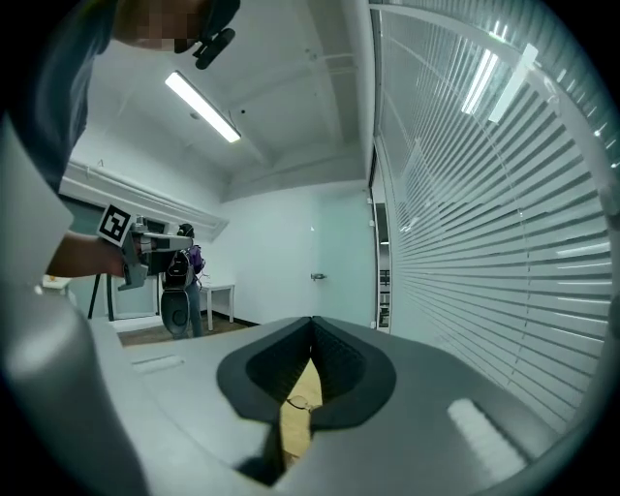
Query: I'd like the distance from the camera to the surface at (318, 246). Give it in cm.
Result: The camera is 214.7 centimeters from the surface at (318, 246).
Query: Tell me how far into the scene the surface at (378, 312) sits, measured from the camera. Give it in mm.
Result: That's 1772 millimeters.
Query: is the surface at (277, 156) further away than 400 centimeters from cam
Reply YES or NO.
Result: NO
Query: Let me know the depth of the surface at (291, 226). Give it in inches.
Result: Depth: 92.4 inches.
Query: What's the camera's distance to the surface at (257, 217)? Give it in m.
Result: Roughly 2.612 meters.
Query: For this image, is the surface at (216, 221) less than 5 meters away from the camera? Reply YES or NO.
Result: YES
